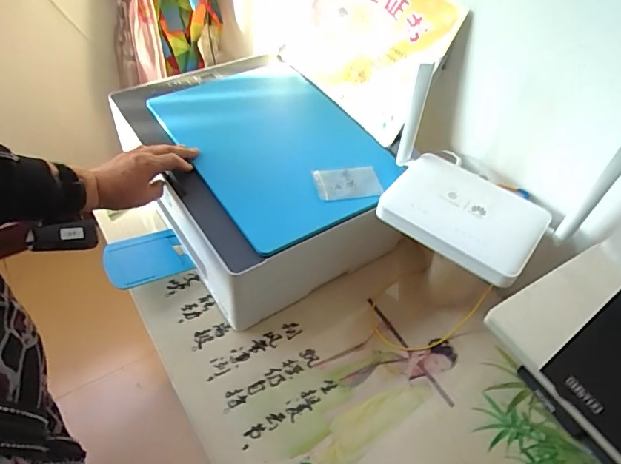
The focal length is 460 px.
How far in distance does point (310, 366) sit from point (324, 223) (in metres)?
0.202

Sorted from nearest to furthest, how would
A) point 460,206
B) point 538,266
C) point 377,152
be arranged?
point 538,266
point 460,206
point 377,152

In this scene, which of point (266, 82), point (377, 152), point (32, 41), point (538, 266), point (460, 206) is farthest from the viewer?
point (32, 41)

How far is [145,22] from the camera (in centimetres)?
121.4

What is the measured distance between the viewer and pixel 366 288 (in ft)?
2.399

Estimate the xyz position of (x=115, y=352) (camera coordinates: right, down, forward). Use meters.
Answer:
(-0.568, 0.353, 1.345)

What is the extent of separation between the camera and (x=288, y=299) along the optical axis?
0.722 metres

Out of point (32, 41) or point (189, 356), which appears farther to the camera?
point (32, 41)

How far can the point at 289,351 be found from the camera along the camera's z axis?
2.142 ft

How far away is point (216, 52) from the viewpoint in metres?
1.254

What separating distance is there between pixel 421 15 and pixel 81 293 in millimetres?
1188

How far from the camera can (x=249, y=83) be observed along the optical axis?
0.814 metres

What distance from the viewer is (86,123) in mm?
1379

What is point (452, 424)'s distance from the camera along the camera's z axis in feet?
1.981

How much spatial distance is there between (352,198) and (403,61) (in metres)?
0.330

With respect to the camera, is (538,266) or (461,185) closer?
(538,266)

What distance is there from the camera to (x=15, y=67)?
1.299 meters

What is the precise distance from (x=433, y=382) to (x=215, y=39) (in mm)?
1026

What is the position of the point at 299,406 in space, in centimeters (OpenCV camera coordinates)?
(-1.4, 22.8, 60.2)

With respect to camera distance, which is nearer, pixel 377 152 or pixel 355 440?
pixel 355 440

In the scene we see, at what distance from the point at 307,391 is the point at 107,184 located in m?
0.372

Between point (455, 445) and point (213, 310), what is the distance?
1.232 feet

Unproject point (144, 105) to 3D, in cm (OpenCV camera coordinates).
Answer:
(-27.3, -20.8, 76.1)
